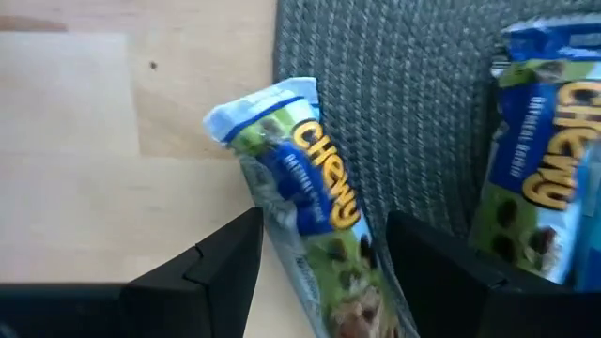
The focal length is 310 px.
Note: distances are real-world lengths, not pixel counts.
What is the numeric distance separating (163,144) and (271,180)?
0.181 feet

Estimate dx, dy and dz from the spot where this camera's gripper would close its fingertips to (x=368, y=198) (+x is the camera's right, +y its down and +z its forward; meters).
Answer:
(0.015, -0.009, 0.005)

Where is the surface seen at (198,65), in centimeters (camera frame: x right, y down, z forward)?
(-3.8, -3.9, 10.9)

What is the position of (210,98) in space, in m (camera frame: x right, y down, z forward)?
(-0.034, -0.027, 0.112)

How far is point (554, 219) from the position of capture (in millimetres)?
82

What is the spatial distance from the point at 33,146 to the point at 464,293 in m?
0.162

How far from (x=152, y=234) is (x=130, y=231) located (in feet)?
0.034

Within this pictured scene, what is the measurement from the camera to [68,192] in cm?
13.0

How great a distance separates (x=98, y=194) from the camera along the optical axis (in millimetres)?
130

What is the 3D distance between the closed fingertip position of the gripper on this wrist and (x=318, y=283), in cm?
2.0

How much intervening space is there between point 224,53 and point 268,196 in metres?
0.053

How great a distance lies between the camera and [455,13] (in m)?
0.096

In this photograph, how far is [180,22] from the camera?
0.346 feet

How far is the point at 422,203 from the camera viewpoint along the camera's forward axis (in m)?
0.113

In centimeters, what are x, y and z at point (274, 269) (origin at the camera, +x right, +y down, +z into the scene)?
(-1.3, 4.3, 13.5)

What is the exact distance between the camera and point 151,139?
0.394ft

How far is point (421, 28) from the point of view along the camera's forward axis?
9.8cm

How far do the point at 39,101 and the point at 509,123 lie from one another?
168 millimetres

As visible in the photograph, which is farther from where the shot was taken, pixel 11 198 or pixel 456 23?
pixel 11 198

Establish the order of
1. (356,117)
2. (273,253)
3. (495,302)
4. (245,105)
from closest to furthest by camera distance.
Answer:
(495,302) < (245,105) < (356,117) < (273,253)

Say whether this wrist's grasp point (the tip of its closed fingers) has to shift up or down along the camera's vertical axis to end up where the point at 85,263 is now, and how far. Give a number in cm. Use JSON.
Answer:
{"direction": "down", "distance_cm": 2.4}

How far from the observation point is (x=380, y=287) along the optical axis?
0.104 metres

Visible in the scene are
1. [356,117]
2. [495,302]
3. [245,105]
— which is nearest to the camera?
[495,302]

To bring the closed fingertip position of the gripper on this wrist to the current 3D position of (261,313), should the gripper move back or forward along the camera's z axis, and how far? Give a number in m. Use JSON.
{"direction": "forward", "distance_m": 0.035}

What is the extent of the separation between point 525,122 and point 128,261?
0.163 meters

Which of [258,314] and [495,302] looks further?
[258,314]

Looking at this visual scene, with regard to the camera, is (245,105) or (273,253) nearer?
(245,105)
